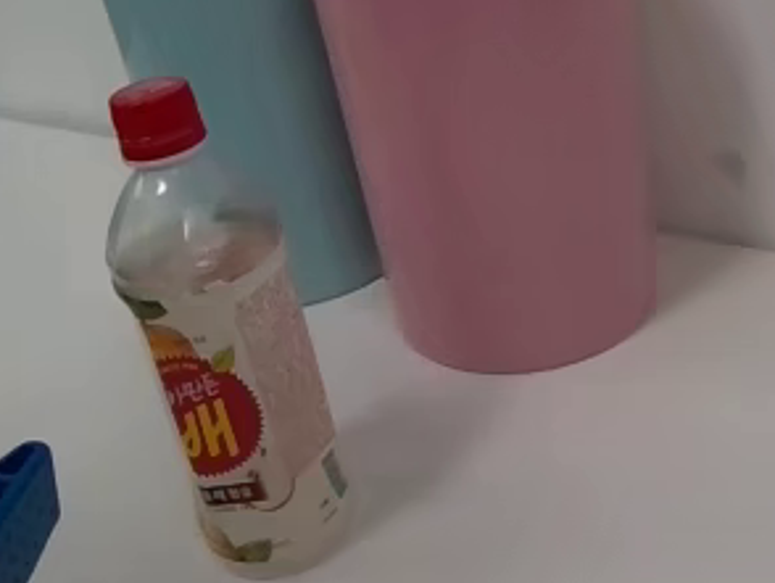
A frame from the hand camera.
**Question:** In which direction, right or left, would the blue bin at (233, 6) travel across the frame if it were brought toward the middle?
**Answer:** right

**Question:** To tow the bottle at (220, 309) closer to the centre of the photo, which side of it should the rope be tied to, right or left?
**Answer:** right

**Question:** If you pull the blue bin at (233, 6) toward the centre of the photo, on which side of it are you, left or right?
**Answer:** right

